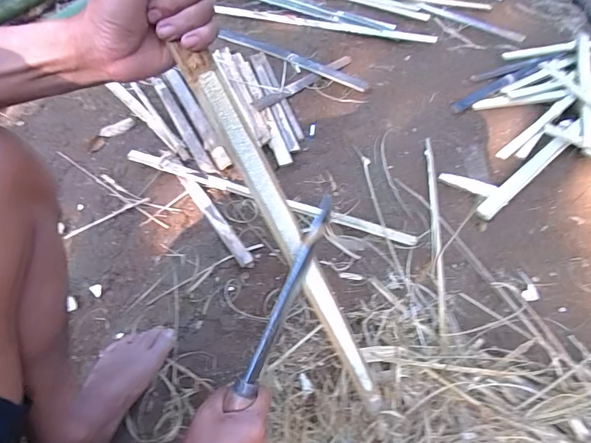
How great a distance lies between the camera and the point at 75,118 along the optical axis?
39.79 inches

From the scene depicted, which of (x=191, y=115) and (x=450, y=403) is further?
(x=191, y=115)

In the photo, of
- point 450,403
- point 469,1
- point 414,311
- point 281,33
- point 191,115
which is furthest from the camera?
point 469,1

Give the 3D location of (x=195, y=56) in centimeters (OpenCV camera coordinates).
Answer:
(-8.5, -14.0, 33.0)

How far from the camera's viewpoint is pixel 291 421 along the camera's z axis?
57.7 cm

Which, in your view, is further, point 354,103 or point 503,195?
point 354,103

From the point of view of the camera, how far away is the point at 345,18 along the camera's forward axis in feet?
4.14

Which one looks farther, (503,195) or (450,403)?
(503,195)

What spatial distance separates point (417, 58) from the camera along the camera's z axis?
1193 mm

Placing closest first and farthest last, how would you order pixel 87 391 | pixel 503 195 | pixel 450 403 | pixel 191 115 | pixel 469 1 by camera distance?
1. pixel 87 391
2. pixel 450 403
3. pixel 503 195
4. pixel 191 115
5. pixel 469 1

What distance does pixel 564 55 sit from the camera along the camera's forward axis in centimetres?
119.0

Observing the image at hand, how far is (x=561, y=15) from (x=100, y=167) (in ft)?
5.46

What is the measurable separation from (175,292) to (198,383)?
172mm

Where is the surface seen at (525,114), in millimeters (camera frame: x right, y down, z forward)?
(622, -290, 1054)

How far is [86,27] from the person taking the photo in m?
0.29

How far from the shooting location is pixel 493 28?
4.361 ft

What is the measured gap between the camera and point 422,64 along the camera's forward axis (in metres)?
1.18

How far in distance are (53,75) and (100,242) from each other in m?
0.51

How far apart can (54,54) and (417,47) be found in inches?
45.46

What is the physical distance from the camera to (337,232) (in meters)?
0.81

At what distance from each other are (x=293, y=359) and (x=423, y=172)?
51.9cm

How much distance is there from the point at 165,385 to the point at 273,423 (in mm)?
175

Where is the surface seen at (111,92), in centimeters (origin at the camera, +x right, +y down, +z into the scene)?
(-49.5, -34.7, 105.0)
